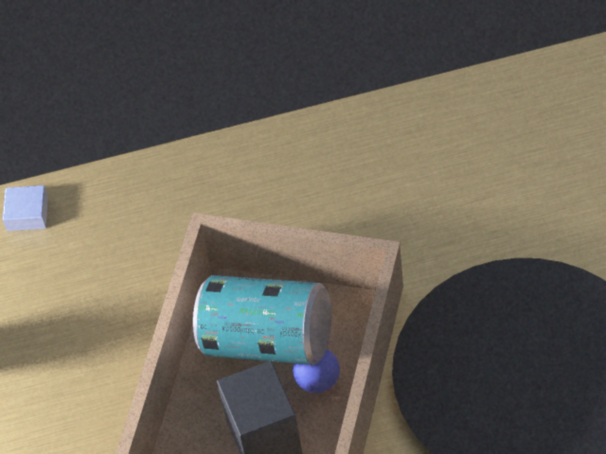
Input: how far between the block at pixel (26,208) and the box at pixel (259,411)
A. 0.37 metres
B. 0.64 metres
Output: A
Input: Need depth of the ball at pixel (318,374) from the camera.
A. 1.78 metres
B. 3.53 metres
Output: A
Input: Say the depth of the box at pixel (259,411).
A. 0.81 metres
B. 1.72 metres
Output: B
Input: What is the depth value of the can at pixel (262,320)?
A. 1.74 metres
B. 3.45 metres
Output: A
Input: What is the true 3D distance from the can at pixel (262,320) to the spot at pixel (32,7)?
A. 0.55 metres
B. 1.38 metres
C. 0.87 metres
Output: B
